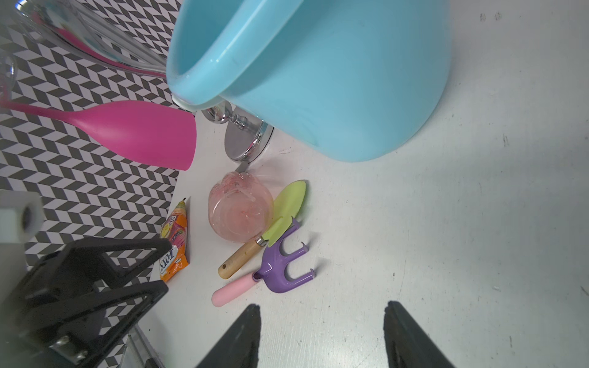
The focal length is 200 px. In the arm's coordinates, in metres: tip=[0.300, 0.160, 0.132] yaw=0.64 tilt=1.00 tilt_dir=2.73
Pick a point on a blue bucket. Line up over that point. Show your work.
Blue bucket: pixel (336, 69)
Spot straight below the gripper: (397, 293)
Offset right in the picture ≈ 0.022 m, ignoring height (the point only appears left of the landing spot because of the viewpoint)
Offset up in the picture ≈ 0.111 m
Picture right, in the arm's axes = (cos(yaw), sin(yaw)) = (cos(0.64), sin(0.64)) = (0.802, 0.597)
Picture up, in the arm's axes = (-sin(yaw), cos(yaw)) = (-0.597, 0.802)
Move = offset right · picture right + offset up · picture up = 0.022 · (0.802, 0.597) + 0.111 · (-0.597, 0.802) = (-0.049, 0.102) m
Goal = tip + move = (0.300, 0.160) + (-0.049, 0.102) = (0.251, 0.262) m
Distance to move = √((-0.049)² + 0.102²) = 0.113 m
Lined up before moving (within 0.02 m)? 0.113 ≥ 0.02, so no
